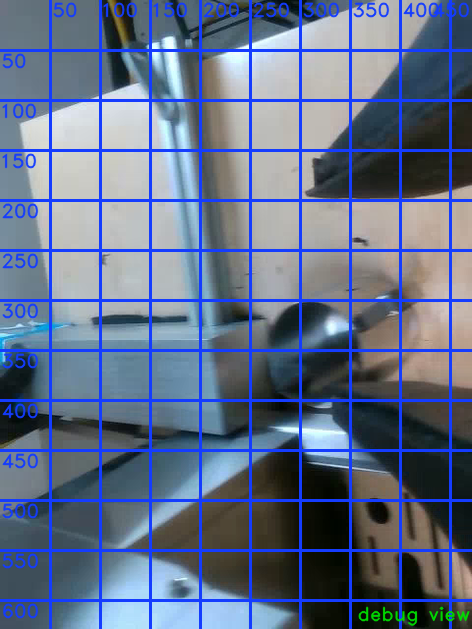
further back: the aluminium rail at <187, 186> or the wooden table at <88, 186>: The wooden table.
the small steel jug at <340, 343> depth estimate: 42.4 cm.
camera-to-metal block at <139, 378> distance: 50.8 cm.
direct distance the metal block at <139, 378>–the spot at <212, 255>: 12.2 cm.
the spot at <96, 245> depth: 62.8 cm.
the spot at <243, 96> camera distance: 48.9 cm.
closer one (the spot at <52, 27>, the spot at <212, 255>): The spot at <212, 255>.
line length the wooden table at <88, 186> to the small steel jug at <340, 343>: 33.5 cm.
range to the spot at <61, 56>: 128.3 cm.
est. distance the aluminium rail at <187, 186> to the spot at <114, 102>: 14.2 cm.
